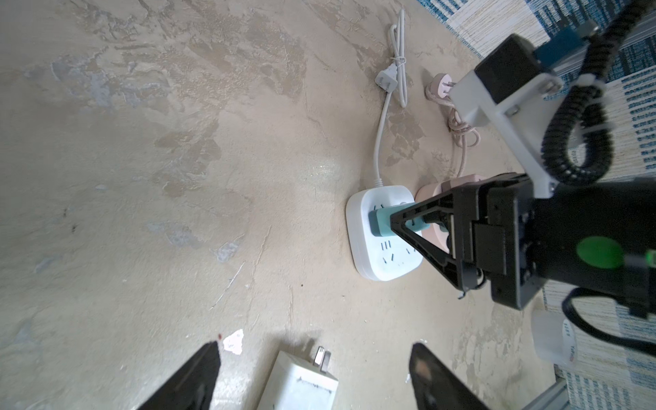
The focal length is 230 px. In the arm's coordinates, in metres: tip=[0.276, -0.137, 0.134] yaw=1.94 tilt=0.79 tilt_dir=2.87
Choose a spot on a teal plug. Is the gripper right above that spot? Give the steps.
Teal plug: at (379, 215)
Going straight down, the gripper lands at: (237, 279)
Error right in the image: about 0.127 m
Error up in the image: about 0.054 m
Image right, in the arm's axes = (cos(yaw), sin(yaw)) = (cos(1.94), sin(1.94)) = (-0.361, 0.933)
Image up, in the arm's axes = (-sin(yaw), cos(yaw)) = (-0.933, -0.361)
Move = error right * image right + error up * image up = 0.127 * (-0.361, 0.933) + 0.054 * (-0.933, -0.361) = (-0.096, 0.099) m
Goal = tip + move = (0.276, -0.137) + (-0.096, 0.099) = (0.180, -0.038) m
Distance to move = sqrt((-0.096)^2 + 0.099^2) = 0.138 m
Lined up (within 0.02 m)? 0.138 >= 0.02, so no
